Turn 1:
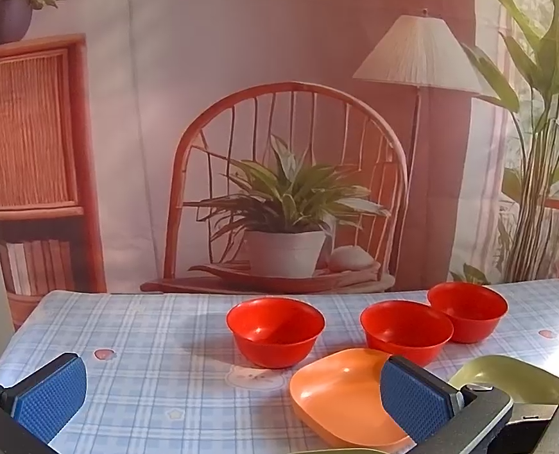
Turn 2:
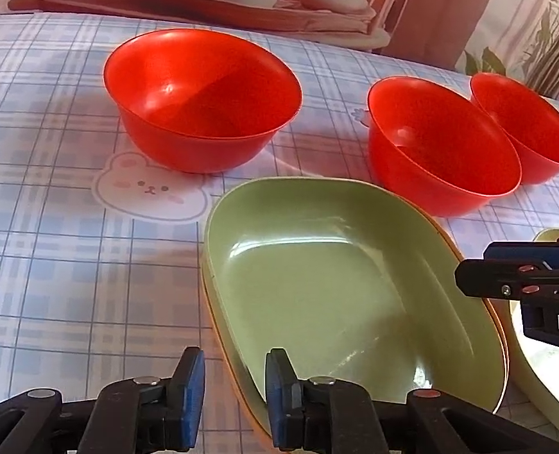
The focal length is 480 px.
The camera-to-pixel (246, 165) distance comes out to 0.310 meters.
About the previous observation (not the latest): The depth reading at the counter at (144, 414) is 0.469 meters.
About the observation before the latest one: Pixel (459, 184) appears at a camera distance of 0.871 meters.
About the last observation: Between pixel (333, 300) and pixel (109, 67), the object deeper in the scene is pixel (109, 67).
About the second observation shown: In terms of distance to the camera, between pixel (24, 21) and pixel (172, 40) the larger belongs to pixel (24, 21).
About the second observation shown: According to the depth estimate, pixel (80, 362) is 0.202 meters from the camera.
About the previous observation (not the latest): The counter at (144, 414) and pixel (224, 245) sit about 0.414 meters from each other.
